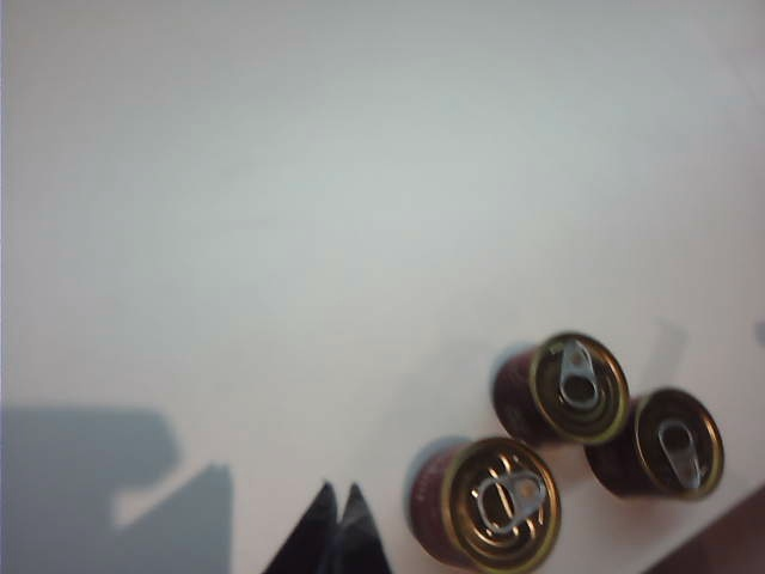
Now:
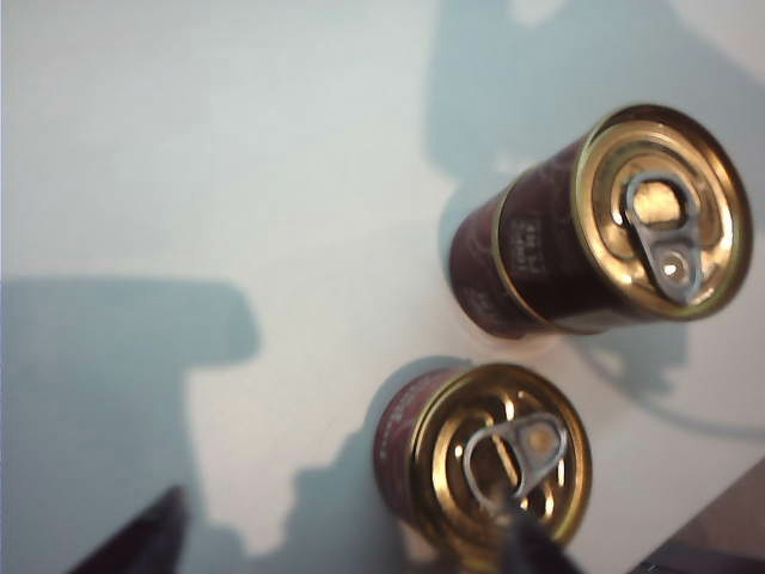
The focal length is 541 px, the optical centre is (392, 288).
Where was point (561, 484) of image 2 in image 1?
[540, 523]
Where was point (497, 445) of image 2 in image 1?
[499, 491]
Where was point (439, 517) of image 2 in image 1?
[463, 533]
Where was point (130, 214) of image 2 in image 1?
[266, 325]
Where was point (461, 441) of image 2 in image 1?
[476, 486]
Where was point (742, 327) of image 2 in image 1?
hidden
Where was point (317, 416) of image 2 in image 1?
[375, 470]
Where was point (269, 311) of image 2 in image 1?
[347, 395]
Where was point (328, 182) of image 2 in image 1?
[388, 312]
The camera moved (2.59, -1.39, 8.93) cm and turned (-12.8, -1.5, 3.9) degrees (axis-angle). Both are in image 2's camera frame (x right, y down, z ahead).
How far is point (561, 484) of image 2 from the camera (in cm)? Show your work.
In image 1: (540, 523)
Lens distortion: small
Without the rotation = (540, 523) rotated by (12.8, 1.5, -3.9) degrees = (556, 381)
Parallax in y = 381 - 484 = -103 px
Pixels from centre = 381 - 288 = 93 px
Depth = (focal length * move down - pixels from centre * move ahead) / parallax = (541 * (-1.39) - 93 * 8.93) / (-103) = (-751.99 - 830.49) / (-103) = -1582.48 / (-103) = 15.4 cm
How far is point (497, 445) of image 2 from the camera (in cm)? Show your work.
In image 1: (499, 491)
Lens distortion: small
Without the rotation = (499, 491) rotated by (12.8, 1.5, -3.9) degrees = (517, 355)
Parallax in y = 355 - 445 = -90 px
Pixels from centre = 355 - 288 = 67 px
Depth = (focal length * move down - pixels from centre * move ahead) / parallax = (541 * (-1.39) - 67 * 8.93) / (-90) = (-751.99 - 598.31) / (-90) = -1350.3 / (-90) = 15.0 cm
